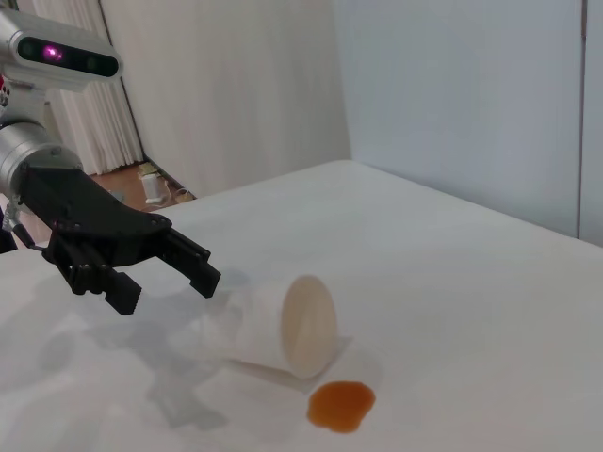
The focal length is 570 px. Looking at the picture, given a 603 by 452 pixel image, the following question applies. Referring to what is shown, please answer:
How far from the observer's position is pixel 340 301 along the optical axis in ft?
1.591

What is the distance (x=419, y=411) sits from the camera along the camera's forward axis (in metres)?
0.351

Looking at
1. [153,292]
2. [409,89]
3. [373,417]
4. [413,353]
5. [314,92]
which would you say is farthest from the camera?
[314,92]

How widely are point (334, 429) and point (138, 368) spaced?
17.3 cm

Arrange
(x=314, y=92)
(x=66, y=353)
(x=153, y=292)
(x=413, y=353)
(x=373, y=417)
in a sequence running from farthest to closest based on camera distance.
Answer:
(x=314, y=92), (x=153, y=292), (x=66, y=353), (x=413, y=353), (x=373, y=417)

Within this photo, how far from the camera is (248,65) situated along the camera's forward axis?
1.452 m

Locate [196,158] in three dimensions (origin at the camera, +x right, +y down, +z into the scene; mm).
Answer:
(-427, -265, 2189)

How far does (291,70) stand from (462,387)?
986 millimetres

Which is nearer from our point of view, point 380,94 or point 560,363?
point 560,363

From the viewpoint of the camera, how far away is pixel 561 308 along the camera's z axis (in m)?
0.427

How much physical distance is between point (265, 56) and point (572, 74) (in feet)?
3.138

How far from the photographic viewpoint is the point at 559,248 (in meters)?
0.510

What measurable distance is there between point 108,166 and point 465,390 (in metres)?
3.421

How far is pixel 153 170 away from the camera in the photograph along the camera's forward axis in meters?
3.238

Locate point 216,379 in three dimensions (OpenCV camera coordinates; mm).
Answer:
(-66, 110, 411)

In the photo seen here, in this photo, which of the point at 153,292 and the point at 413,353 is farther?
the point at 153,292

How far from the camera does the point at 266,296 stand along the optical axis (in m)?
0.405

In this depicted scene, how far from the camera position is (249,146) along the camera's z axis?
63.99 inches

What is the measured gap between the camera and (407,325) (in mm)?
439

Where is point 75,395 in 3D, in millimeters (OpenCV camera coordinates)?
(-169, 123, 419)

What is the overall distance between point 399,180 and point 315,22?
491mm

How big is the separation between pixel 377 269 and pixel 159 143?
2.355 meters
